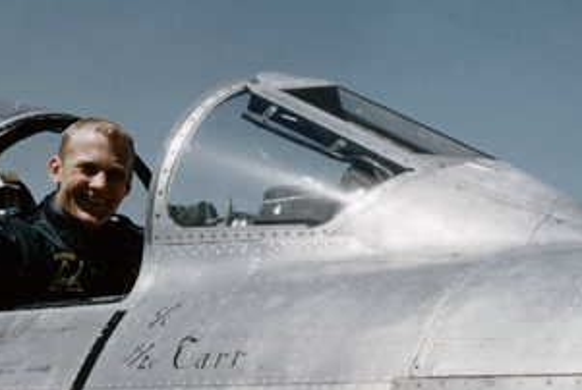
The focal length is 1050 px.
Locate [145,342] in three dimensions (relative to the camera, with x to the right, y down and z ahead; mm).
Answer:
(-535, 546, 3817)

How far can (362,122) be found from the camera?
4710 mm

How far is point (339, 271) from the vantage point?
13.0 feet

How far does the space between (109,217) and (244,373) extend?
1.72m

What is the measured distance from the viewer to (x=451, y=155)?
4.69m

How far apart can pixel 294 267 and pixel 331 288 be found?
358mm

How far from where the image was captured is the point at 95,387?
3744 mm

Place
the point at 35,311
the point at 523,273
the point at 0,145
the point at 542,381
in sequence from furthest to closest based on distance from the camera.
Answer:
the point at 0,145 → the point at 35,311 → the point at 523,273 → the point at 542,381

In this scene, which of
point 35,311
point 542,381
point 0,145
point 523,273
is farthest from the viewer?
point 0,145

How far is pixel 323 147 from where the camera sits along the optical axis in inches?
177

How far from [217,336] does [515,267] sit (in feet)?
3.44

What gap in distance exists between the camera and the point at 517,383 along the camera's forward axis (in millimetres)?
2996

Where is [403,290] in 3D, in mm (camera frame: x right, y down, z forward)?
(380, 326, 3583)

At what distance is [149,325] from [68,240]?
103 centimetres

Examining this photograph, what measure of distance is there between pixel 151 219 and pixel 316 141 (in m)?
0.78

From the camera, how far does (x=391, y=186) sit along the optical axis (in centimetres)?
433

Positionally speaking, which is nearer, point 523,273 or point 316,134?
point 523,273

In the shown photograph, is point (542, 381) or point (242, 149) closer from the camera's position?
point (542, 381)

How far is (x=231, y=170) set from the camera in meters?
4.46

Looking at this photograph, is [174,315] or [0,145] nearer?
[174,315]

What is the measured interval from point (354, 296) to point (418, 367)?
0.55 metres

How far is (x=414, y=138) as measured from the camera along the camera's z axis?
15.6 feet

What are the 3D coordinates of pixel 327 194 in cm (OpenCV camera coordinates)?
(15, 0, 435)
